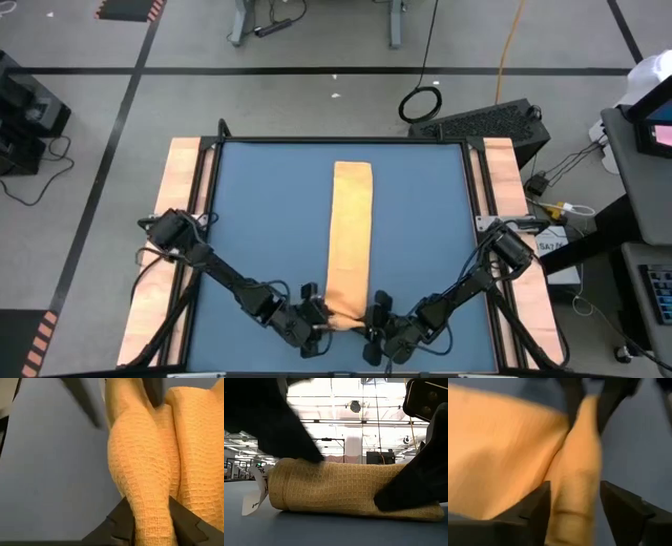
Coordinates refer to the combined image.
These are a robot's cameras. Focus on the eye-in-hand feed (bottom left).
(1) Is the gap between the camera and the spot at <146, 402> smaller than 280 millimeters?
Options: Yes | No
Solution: Yes
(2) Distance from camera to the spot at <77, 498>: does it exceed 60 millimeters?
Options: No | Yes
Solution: Yes
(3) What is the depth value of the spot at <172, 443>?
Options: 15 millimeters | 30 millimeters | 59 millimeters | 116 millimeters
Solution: 116 millimeters
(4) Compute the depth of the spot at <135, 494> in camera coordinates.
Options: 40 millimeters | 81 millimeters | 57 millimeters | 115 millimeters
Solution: 81 millimeters
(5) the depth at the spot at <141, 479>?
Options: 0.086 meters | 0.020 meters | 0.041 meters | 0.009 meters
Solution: 0.086 meters
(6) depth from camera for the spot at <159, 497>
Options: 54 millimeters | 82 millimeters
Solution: 82 millimeters
